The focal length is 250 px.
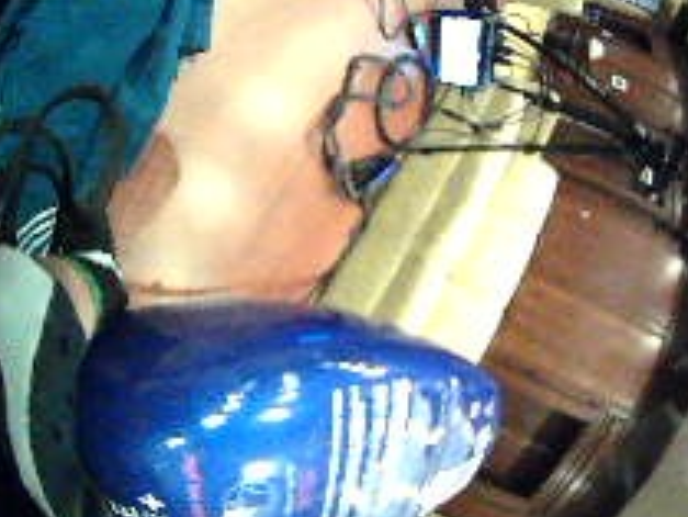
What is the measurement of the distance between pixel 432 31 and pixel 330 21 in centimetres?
20.8

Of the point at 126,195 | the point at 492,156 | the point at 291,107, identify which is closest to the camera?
the point at 126,195

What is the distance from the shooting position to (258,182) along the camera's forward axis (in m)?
0.235

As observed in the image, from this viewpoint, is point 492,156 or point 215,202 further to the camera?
point 492,156

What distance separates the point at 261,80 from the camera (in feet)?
0.569

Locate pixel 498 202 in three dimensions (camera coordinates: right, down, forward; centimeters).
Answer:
(53.4, -17.7, 75.6)

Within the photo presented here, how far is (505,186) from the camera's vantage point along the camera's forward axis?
0.760m

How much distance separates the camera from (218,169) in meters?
0.198

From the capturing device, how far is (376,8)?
0.614ft

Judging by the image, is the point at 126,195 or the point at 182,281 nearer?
the point at 126,195

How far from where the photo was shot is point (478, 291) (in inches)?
29.61

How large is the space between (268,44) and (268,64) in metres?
0.018

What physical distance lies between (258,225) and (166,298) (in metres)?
0.128

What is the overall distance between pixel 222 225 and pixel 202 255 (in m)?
0.038

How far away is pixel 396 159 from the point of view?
35.6 centimetres

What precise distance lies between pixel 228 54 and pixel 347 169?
7.61 inches

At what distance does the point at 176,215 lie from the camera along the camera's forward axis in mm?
193

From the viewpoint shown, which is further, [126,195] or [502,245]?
[502,245]

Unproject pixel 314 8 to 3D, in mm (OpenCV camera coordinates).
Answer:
(-28, -225, 153)

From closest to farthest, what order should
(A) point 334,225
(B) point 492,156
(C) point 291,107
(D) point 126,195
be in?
(D) point 126,195 → (C) point 291,107 → (A) point 334,225 → (B) point 492,156

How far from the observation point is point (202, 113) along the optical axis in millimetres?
159

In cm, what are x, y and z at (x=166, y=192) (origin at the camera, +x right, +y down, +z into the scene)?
(-14.9, -5.0, 17.4)

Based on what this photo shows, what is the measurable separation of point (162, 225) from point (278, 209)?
12.4 centimetres
